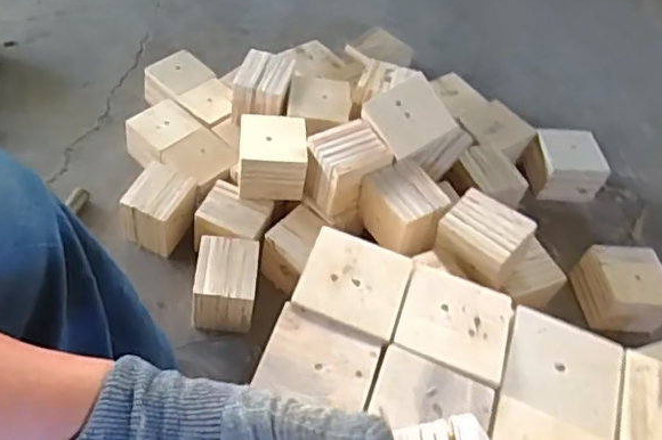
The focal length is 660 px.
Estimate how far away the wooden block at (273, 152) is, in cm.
94.2
